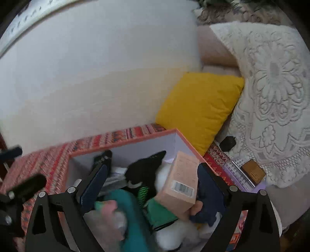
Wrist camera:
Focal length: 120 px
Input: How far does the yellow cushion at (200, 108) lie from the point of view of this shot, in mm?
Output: 470
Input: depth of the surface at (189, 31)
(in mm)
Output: 519
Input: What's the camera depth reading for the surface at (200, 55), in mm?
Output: 590
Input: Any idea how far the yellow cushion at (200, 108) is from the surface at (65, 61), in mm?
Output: 719
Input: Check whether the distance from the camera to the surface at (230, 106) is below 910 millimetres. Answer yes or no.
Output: Yes
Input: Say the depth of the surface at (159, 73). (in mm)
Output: 611
